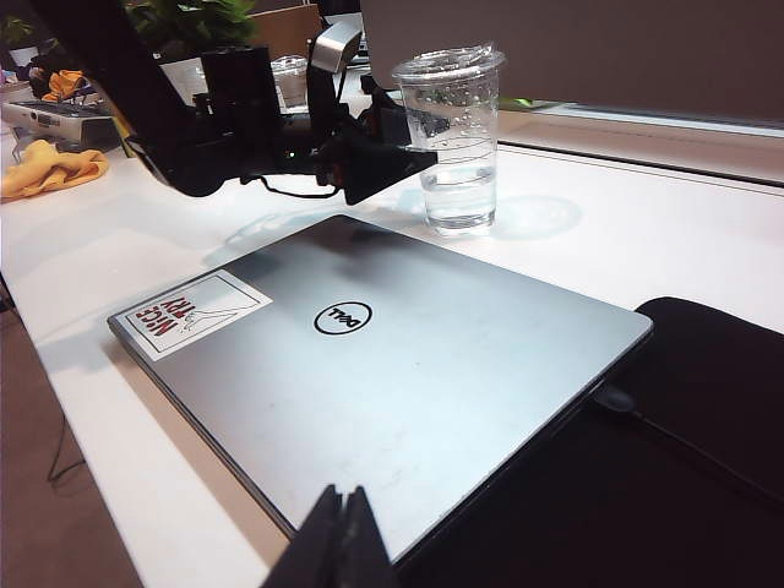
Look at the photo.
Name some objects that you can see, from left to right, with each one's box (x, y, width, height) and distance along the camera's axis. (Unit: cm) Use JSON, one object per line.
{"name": "yellow cloth", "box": [0, 140, 109, 60], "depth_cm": 84.4}
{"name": "silver Dell laptop", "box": [109, 216, 543, 344], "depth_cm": 34.4}
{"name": "green potted plant", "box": [126, 0, 129, 104], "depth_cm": 94.5}
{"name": "clear plastic cup", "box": [392, 43, 113, 192], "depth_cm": 44.3}
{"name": "black desk mat", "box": [398, 298, 386, 290], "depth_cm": 24.2}

